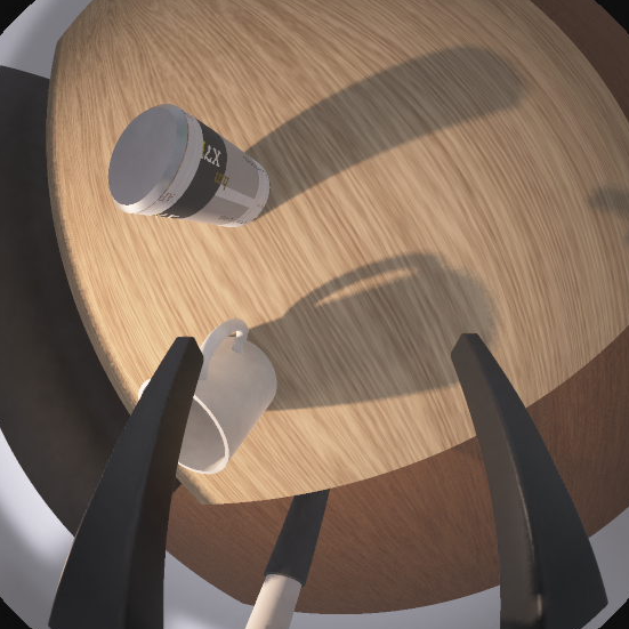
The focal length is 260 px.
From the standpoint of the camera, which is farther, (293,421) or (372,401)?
(293,421)

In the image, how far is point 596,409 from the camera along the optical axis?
92.4 centimetres

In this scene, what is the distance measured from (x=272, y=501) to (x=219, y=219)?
199.5 centimetres

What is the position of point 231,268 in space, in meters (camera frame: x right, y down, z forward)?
(-0.077, -0.042, 0.233)

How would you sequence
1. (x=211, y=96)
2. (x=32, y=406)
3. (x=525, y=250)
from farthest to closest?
(x=32, y=406), (x=211, y=96), (x=525, y=250)

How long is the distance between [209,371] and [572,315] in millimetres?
334

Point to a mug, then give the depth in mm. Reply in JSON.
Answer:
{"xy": [225, 397], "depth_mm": 167}

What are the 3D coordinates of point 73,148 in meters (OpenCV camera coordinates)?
(-0.423, -0.292, 0.254)

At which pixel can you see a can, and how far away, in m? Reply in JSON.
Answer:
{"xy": [184, 171], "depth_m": 0.106}

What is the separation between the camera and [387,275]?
206mm

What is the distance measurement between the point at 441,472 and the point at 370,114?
1678 mm

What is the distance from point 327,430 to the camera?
0.816 feet

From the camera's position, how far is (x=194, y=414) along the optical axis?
0.23 meters

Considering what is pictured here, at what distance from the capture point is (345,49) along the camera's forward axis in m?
0.16

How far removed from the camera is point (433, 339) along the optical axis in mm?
209

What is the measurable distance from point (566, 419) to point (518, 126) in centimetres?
181.4

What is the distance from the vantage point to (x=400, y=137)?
0.18 m

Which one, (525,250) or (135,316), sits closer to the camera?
(525,250)

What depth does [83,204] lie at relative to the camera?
0.870ft
